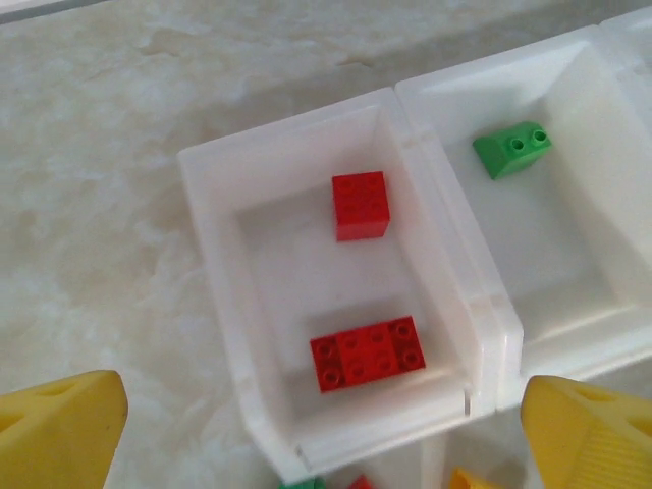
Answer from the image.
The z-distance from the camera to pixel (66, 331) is 267 millimetres.
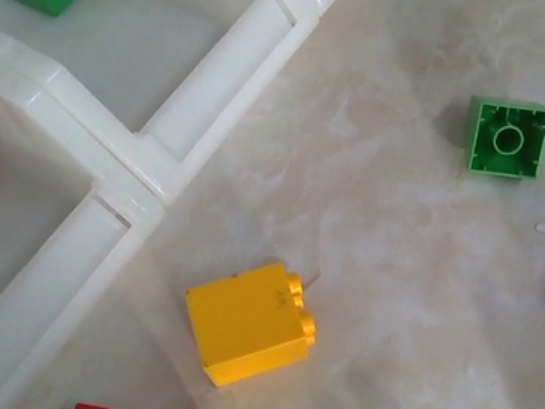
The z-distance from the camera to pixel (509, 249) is 253 millimetres.
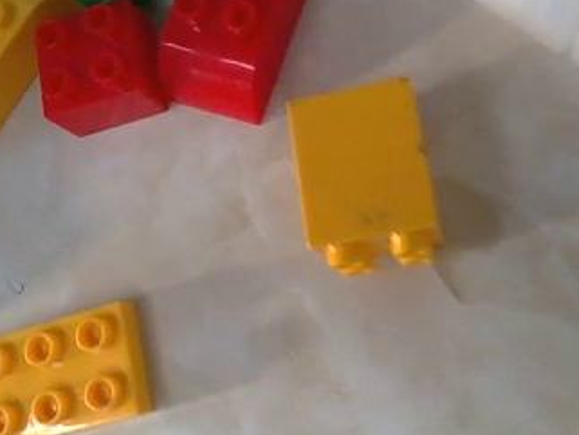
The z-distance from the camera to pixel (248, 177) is 212 millimetres.
